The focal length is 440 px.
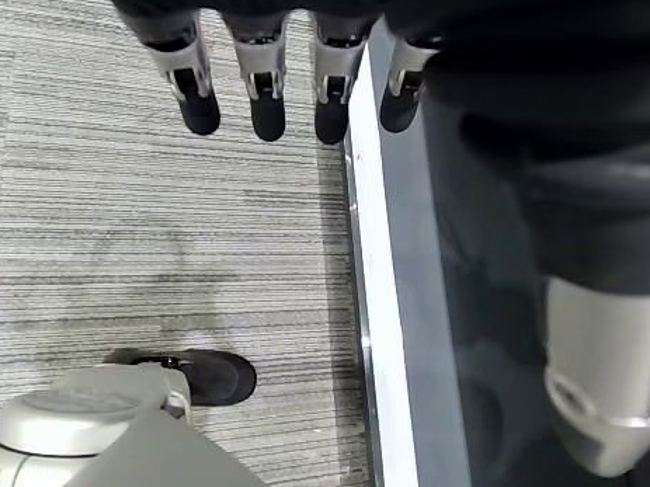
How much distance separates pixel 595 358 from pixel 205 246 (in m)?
0.537

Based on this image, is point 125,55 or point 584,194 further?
point 125,55

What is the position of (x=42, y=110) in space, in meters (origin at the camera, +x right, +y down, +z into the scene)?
(-0.366, -0.174, 0.571)

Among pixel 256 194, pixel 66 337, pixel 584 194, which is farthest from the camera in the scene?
pixel 256 194

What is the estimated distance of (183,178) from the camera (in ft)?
1.938

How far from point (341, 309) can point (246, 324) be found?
12.8 centimetres

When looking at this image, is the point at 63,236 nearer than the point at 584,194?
No

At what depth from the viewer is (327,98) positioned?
169 mm

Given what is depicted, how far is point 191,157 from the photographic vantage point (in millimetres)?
600

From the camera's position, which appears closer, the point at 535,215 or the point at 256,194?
the point at 535,215

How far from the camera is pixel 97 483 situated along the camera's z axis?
0.127 meters

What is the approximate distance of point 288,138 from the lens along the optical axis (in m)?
0.640

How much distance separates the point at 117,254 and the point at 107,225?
4.1 centimetres

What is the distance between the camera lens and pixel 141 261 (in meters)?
0.554

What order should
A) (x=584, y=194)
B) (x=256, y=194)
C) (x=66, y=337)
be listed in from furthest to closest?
1. (x=256, y=194)
2. (x=66, y=337)
3. (x=584, y=194)

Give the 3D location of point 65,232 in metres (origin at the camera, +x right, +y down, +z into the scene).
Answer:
(-0.319, -0.014, 0.544)

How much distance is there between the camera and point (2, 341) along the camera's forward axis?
1.648 feet

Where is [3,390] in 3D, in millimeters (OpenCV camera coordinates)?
(-352, 161, 490)

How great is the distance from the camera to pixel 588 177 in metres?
0.060

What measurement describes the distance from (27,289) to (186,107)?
47.7cm

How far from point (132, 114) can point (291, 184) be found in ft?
0.771

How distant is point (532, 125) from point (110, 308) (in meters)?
0.560

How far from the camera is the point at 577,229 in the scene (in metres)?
0.067
